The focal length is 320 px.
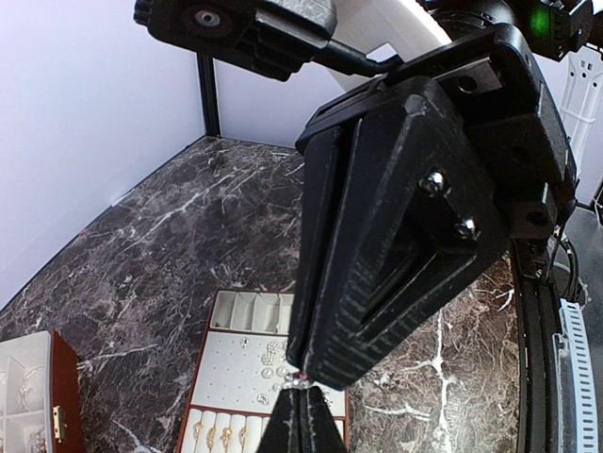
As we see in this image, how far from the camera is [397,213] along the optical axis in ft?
0.26

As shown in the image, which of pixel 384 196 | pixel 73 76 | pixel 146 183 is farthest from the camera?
pixel 146 183

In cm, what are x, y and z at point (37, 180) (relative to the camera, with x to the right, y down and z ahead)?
(-42.4, -7.8, 41.5)

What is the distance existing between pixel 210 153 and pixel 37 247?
1.395ft

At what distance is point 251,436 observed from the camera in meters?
0.25

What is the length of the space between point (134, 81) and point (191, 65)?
193 millimetres

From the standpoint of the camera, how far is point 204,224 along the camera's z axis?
0.51 m

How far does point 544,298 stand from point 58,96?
83.0 centimetres

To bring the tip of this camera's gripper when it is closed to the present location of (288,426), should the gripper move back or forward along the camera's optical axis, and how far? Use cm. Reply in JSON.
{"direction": "back", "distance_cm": 2.4}

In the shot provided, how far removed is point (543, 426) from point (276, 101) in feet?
2.60

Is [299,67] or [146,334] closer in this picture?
[299,67]

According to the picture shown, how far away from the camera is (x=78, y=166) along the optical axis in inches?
19.37

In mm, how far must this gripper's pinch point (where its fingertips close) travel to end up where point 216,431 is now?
219

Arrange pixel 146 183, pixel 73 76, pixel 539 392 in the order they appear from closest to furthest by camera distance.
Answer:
pixel 539 392 < pixel 73 76 < pixel 146 183

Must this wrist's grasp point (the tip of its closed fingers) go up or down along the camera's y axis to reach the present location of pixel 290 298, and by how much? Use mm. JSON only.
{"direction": "down", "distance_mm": 30}

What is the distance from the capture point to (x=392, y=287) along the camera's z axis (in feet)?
0.32

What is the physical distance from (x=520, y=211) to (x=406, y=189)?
0.05m

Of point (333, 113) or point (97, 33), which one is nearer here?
point (333, 113)

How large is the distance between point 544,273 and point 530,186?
0.46 metres

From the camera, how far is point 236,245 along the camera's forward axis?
0.47 meters

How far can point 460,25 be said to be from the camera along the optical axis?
0.11m

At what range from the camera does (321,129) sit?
0.11 m

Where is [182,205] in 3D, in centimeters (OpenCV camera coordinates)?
(-19.9, -4.0, 55.4)

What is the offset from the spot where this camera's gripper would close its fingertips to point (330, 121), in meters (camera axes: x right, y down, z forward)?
(0.011, -0.092, 0.020)

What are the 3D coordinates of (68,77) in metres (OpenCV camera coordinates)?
(-0.382, -0.253, 0.414)

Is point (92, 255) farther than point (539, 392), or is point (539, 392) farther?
point (92, 255)

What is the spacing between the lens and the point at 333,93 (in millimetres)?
671
